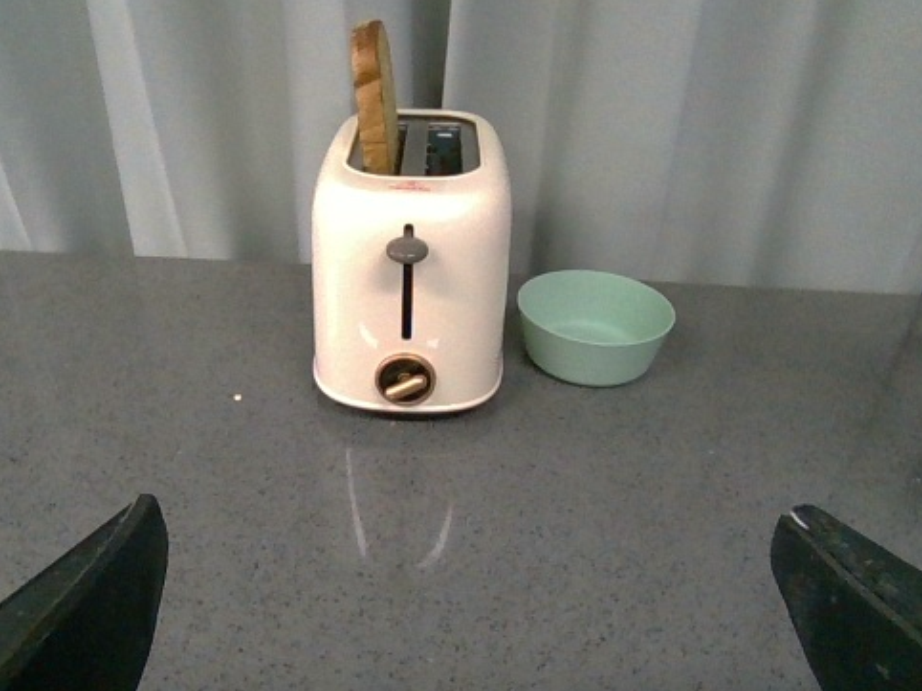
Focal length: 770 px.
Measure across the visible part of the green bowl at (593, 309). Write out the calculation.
Physical size: about 11.2 cm
Edges: (523, 328), (670, 328)
Apparent size = 670 - 523 = 147 px
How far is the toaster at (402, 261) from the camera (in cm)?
48.6
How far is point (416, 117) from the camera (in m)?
0.621
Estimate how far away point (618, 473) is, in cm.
49.0
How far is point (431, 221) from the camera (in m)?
0.451
